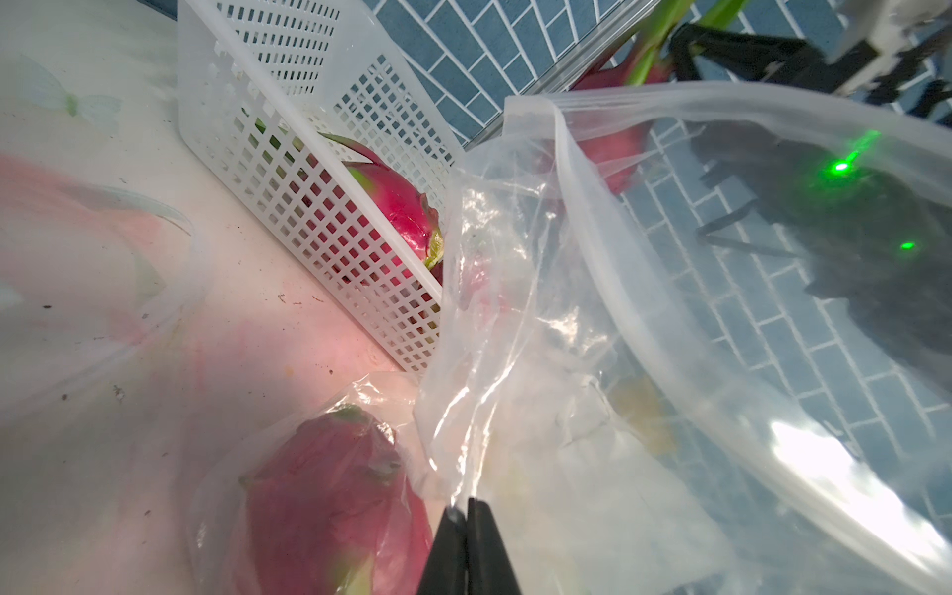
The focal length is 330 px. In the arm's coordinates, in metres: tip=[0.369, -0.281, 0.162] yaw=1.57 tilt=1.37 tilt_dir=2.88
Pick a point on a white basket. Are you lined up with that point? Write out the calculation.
White basket: pixel (312, 71)
Going straight down, the gripper lands at: (228, 575)
Gap right in the picture: about -0.117 m (as if seen from straight overhead; perspective puts the point's pixel right of the landing spot)
Gap up in the picture: about 0.375 m
Picture right, in the arm's axes = (cos(yaw), sin(yaw)) = (cos(1.57), sin(1.57)) = (0.001, 1.000)
Picture up, in the arm's axes = (-sin(yaw), cos(yaw)) = (-1.000, 0.001)
Move = gap right * picture right + gap up * picture up = -0.117 * (0.001, 1.000) + 0.375 * (-1.000, 0.001) = (-0.375, -0.117) m
New position = tip + move = (0.369, -0.281) + (-0.375, -0.117) = (-0.006, -0.398) m
Length of the move = sqrt((-0.375)^2 + (-0.117)^2) = 0.393 m
Lined up (within 0.02 m)? 0.393 >= 0.02, so no
